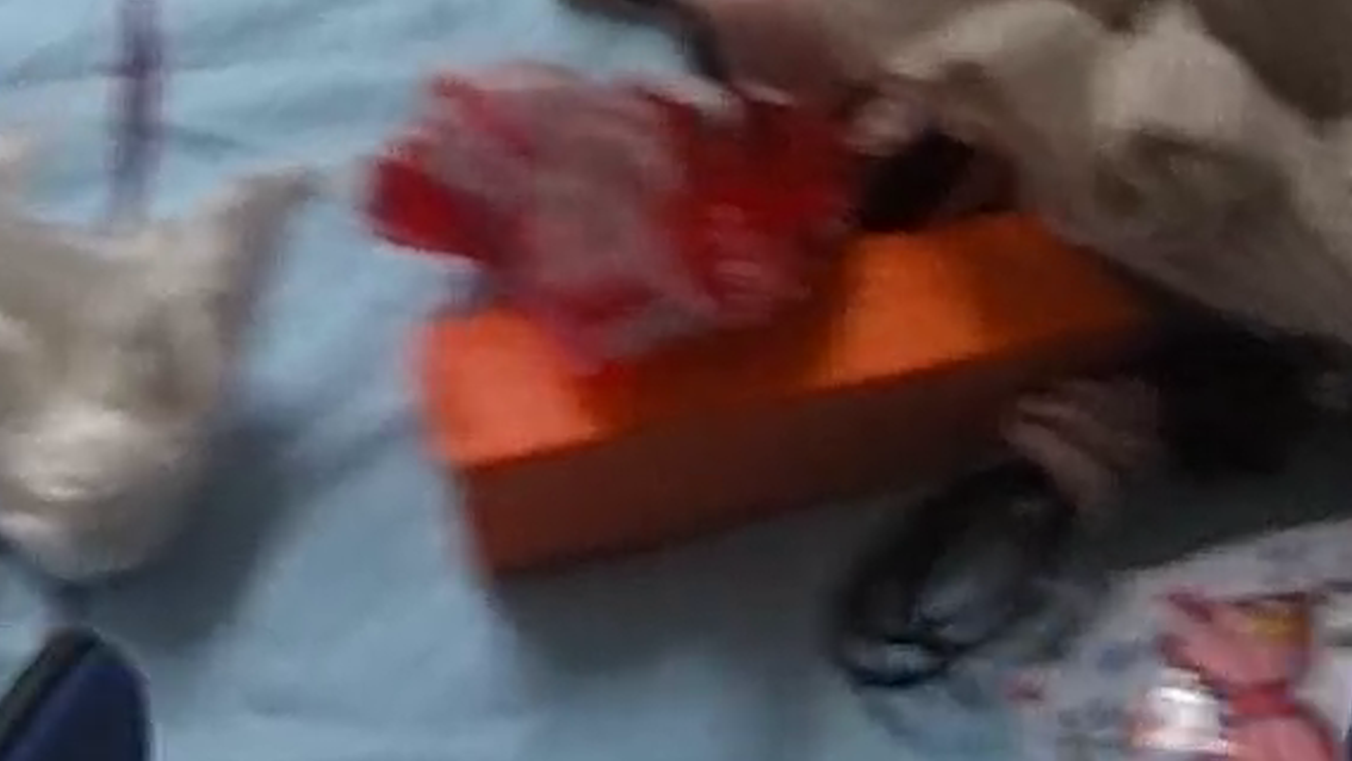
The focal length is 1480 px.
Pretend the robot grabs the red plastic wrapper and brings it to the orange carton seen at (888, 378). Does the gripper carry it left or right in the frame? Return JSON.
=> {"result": "right"}
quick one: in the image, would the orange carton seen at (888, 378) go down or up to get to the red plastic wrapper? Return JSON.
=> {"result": "up"}
